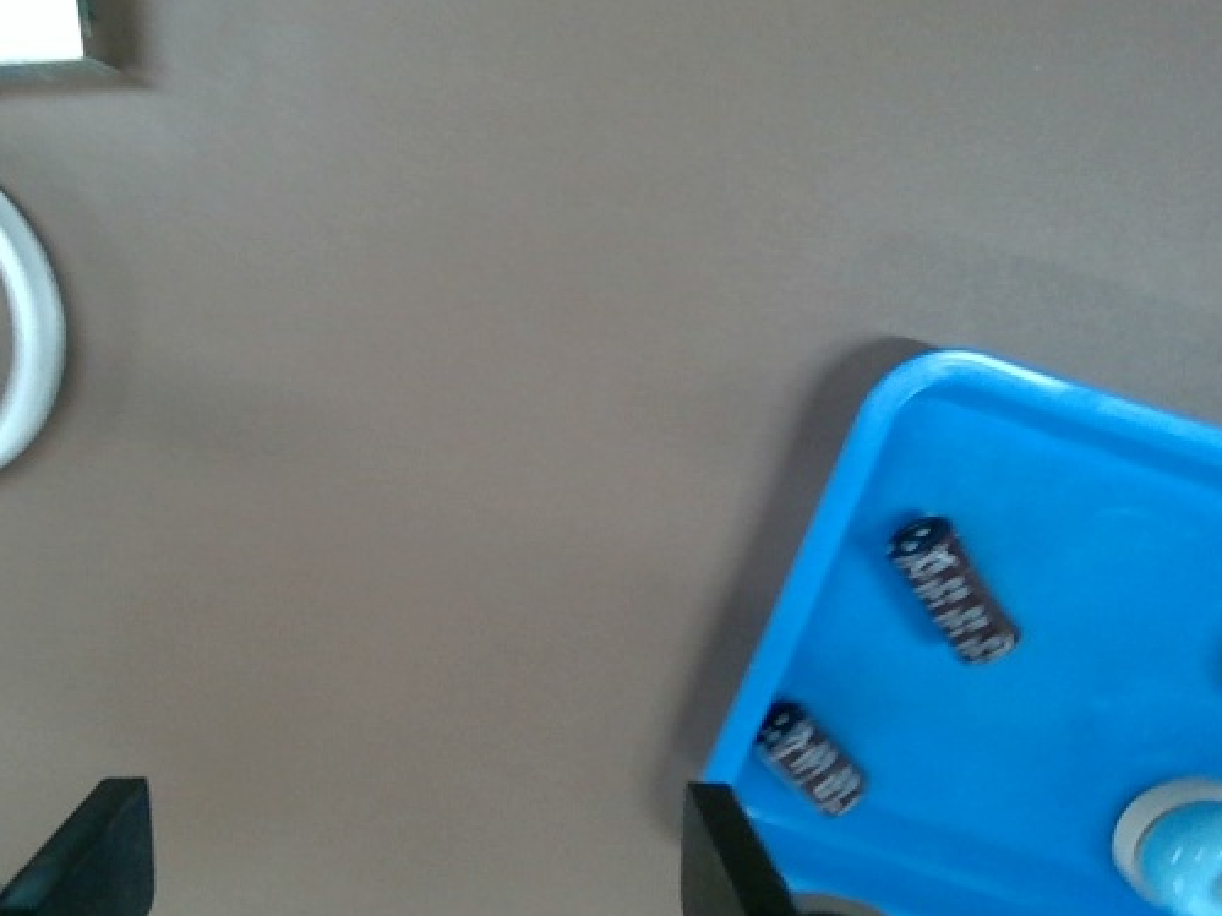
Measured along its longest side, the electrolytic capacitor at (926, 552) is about 0.066m.
